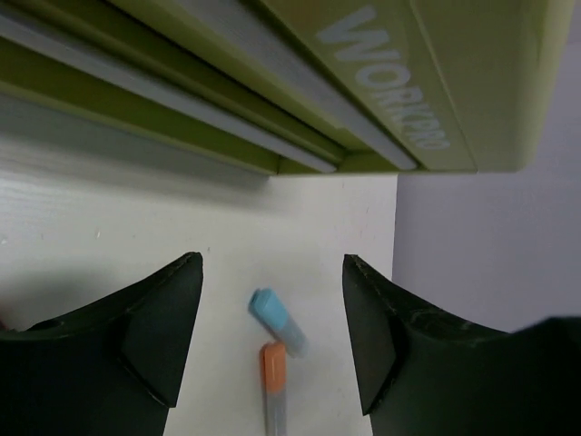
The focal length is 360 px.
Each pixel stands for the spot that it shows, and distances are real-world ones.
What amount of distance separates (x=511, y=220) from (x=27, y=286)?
716 millimetres

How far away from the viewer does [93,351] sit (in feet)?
0.218

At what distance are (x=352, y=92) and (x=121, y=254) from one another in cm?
16.4

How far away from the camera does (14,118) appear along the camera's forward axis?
16.5cm

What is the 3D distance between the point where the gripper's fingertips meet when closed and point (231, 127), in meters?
0.081

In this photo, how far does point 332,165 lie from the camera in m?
0.277

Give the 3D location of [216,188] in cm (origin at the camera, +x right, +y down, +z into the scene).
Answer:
(-5.3, -2.6, 28.0)

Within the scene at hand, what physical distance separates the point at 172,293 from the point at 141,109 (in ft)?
0.434

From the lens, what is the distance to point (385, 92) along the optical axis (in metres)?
0.127

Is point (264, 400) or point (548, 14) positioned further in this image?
point (264, 400)

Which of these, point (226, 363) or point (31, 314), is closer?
point (31, 314)

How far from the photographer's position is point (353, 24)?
89mm

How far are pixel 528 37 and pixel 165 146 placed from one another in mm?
204

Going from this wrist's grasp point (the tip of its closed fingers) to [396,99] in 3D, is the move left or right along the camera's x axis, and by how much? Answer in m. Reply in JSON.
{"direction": "right", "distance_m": 0.047}

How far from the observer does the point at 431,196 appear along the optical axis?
719 mm

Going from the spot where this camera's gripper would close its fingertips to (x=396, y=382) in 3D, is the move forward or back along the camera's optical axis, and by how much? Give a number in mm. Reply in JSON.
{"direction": "back", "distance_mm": 70}

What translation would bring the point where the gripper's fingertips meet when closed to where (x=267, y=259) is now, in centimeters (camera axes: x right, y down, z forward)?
(-1.0, 2.0, 19.4)

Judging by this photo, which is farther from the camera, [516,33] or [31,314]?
[31,314]

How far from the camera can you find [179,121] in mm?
223

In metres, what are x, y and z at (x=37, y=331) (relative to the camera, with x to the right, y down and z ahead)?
(-0.050, 0.022, 0.071)

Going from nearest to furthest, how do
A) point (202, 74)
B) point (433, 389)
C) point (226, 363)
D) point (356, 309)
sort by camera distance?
point (433, 389) → point (356, 309) → point (202, 74) → point (226, 363)

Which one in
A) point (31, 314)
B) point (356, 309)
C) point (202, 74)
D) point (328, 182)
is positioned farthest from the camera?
point (328, 182)

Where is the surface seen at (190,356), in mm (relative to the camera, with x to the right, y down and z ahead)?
(-70, 101, 264)

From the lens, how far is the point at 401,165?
0.808 ft

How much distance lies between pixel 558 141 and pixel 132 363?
2.485 feet

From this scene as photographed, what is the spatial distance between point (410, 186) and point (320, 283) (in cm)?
40.0

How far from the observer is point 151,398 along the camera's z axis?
9.4 centimetres
